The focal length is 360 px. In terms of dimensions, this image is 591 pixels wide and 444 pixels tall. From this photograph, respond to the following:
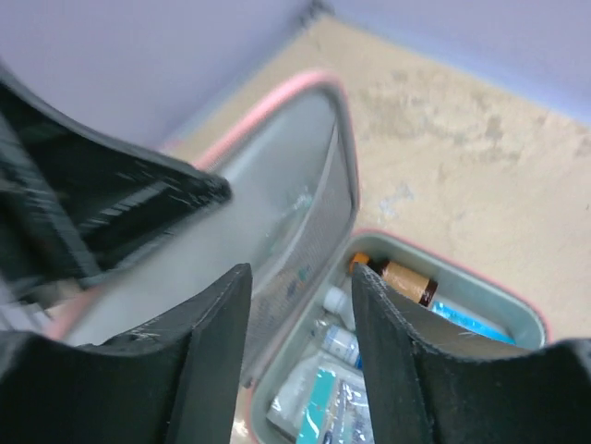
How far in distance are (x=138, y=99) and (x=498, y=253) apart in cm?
58.1

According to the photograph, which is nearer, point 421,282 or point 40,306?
point 40,306

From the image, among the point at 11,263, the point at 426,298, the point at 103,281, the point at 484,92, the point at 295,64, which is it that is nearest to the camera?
the point at 11,263

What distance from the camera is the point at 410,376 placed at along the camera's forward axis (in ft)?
0.221

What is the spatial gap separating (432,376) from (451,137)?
0.555m

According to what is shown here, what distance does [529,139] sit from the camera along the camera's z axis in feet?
1.730

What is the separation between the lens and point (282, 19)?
2.371ft

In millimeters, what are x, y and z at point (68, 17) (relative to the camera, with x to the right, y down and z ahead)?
(-294, -264, 450)

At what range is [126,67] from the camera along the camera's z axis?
0.539 m

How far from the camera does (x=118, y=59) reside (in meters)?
0.524

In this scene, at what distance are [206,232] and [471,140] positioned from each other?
1.564 feet

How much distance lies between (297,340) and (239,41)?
0.554 metres

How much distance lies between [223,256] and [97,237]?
75 mm

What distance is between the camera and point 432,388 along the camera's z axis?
5.7cm

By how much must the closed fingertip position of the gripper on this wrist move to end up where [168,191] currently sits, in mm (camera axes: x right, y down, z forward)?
(-63, -35, 24)

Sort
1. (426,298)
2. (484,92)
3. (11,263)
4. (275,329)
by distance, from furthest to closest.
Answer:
(484,92)
(426,298)
(275,329)
(11,263)

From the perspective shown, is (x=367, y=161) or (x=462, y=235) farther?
(x=367, y=161)

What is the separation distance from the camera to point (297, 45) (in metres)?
0.680

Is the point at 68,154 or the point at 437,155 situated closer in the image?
the point at 68,154

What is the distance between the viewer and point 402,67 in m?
0.621

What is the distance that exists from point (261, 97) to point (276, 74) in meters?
0.059

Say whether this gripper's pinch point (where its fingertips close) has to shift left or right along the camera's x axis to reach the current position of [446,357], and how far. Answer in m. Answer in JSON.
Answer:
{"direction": "right", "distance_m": 0.021}

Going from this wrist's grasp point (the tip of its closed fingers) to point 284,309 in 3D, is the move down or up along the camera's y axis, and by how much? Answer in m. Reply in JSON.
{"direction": "down", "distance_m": 0.057}

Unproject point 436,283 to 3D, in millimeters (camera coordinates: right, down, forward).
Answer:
(151, 63, 412)

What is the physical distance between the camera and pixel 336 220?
330 millimetres

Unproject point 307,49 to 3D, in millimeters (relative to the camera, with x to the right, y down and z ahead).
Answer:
(8, -332, 673)

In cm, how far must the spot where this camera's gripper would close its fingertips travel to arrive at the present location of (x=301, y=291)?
20.3
